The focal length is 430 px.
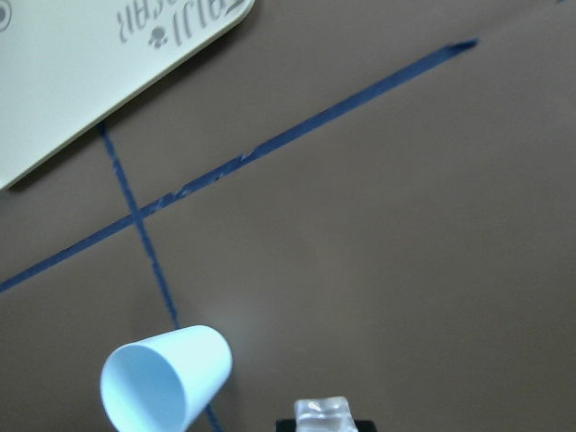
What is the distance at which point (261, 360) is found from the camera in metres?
0.364

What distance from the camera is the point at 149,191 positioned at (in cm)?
39.8

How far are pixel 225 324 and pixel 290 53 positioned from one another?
0.234m

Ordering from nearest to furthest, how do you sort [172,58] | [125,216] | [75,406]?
[172,58] < [125,216] < [75,406]

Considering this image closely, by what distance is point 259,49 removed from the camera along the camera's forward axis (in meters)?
0.351

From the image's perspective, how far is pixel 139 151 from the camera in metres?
0.399

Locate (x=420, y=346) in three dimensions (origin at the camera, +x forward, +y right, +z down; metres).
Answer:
(0.315, 0.097, 0.096)

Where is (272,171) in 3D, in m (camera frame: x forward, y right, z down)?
(0.352, -0.013, -0.037)

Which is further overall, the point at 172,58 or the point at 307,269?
the point at 172,58

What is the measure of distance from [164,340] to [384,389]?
6.68 inches

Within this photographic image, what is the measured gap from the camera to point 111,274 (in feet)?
1.375

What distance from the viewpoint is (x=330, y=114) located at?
33.2 centimetres

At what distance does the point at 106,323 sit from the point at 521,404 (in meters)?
0.365

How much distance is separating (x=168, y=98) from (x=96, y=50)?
0.319 feet

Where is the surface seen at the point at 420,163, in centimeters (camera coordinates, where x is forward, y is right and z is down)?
(31.0, 9.5, -3.8)

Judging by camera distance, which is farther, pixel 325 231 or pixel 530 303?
pixel 325 231

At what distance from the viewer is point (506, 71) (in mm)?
287

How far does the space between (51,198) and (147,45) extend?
187 millimetres

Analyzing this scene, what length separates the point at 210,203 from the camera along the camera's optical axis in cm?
37.4

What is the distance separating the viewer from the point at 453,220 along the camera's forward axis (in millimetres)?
303

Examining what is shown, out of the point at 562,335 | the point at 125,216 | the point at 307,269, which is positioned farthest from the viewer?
the point at 125,216

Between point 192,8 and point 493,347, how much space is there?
1.177 feet

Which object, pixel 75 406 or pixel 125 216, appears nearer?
pixel 125 216
